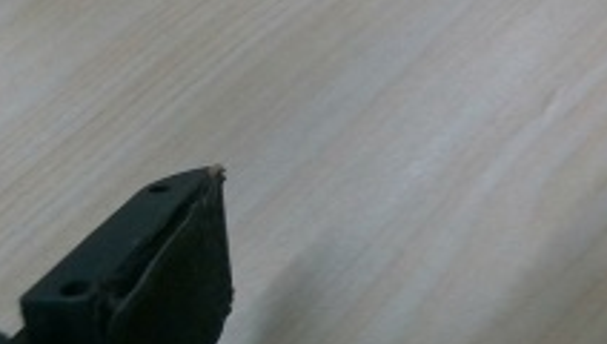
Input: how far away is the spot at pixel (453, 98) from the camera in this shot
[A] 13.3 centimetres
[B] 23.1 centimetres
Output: A
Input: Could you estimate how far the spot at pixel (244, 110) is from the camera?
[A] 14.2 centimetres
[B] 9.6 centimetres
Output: A
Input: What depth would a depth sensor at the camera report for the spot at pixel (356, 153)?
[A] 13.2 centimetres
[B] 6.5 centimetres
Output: A
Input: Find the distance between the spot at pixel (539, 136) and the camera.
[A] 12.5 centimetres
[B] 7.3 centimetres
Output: A
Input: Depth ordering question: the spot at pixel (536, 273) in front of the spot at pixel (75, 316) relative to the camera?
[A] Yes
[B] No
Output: B
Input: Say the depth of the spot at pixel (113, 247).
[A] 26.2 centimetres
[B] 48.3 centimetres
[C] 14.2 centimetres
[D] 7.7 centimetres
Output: D
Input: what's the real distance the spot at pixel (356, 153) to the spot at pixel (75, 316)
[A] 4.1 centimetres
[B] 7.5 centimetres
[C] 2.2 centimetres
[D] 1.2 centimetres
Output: B
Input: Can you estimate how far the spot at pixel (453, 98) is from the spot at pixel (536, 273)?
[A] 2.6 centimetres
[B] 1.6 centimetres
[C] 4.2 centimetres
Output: C
